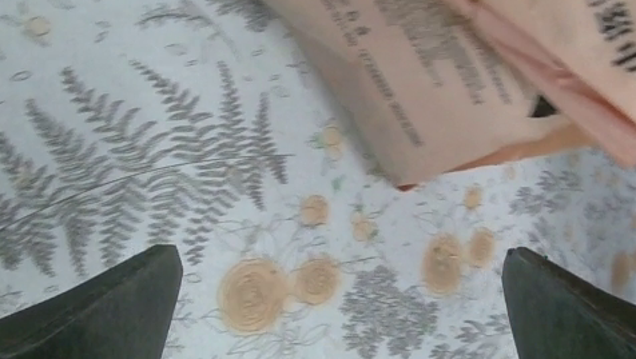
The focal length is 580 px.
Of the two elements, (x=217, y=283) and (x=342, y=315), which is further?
(x=342, y=315)

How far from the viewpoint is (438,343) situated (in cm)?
39.0

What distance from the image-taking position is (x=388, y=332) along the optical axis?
0.360 meters

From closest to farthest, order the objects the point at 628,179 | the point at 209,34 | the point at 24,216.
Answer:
the point at 24,216, the point at 209,34, the point at 628,179

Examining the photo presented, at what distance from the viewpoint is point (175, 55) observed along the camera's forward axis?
0.272 meters

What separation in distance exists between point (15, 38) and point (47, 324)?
0.179 metres

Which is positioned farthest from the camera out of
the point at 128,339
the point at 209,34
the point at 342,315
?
the point at 342,315

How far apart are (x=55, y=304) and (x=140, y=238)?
168 mm

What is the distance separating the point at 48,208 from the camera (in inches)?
9.57

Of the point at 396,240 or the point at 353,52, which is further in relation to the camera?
the point at 396,240

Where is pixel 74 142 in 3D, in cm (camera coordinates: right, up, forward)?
(-10.3, 1.6, 24.8)

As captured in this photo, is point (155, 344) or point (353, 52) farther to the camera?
point (353, 52)

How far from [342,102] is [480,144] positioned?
77 mm

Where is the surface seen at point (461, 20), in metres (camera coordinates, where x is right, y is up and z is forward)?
(0.069, 0.076, 0.270)

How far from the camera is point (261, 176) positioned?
30.2 cm

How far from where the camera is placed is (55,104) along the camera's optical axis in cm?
24.3

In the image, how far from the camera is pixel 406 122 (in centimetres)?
29.2

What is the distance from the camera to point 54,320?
3.70 inches

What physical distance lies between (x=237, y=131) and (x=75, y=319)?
203mm

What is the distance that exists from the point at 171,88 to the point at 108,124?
0.034m

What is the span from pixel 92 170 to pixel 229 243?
0.075 meters

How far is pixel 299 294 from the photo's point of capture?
31.9 cm

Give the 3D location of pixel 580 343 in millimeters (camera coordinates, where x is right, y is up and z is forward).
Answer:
(46, -29, 97)
